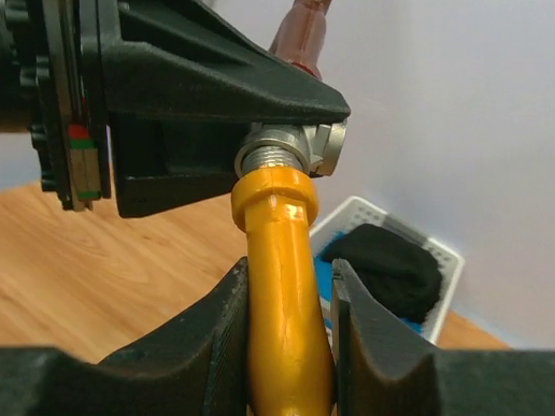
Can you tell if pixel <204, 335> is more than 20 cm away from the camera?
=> no
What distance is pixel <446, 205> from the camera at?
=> Its depth is about 71.4 cm.
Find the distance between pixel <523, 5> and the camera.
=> 58.3 cm or so.
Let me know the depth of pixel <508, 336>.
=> Estimated at 72.0 cm.
